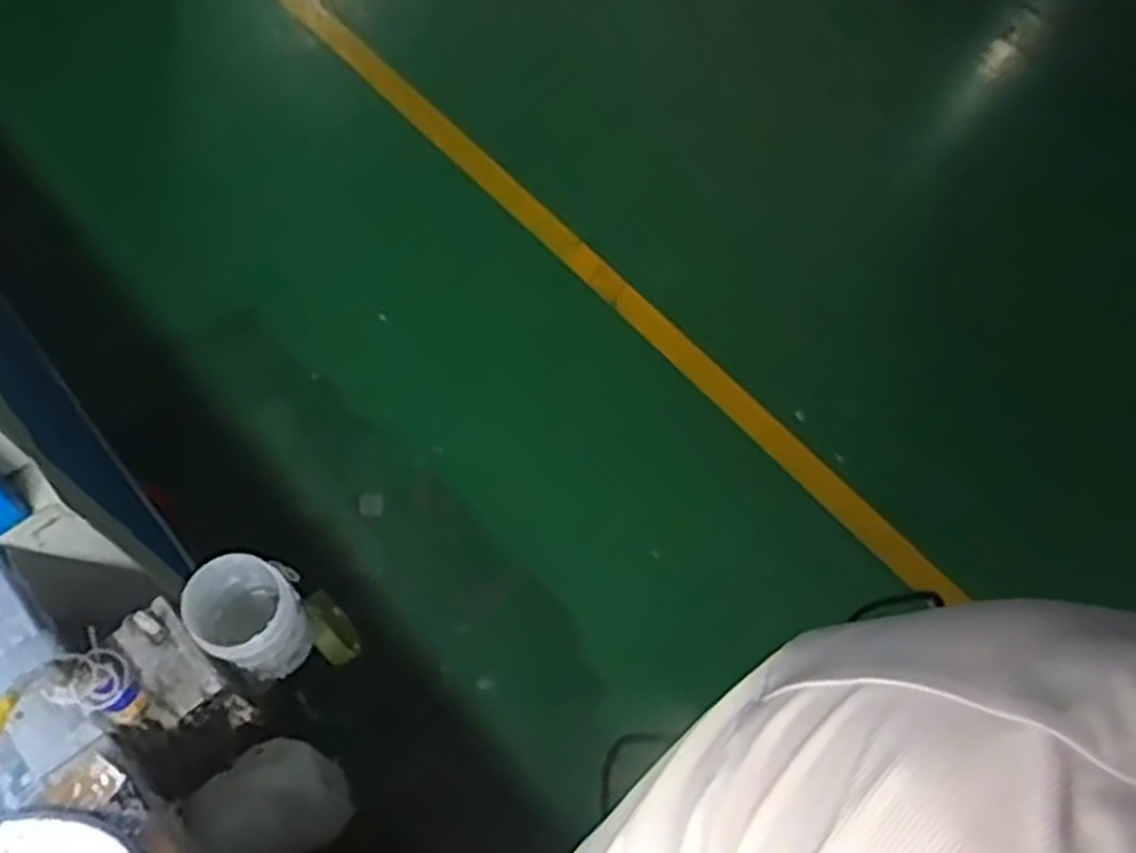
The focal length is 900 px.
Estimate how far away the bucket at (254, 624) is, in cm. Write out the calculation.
Edge pixels: (181, 617), (307, 618)
Physical size ≈ 9.9 cm
Apparent size = sqrt((307 - 181)^2 + (618 - 617)^2) = 126 px
Distance = focal length * physical size / apparent size = 900 * 9.9 / 126 = 70.7 cm
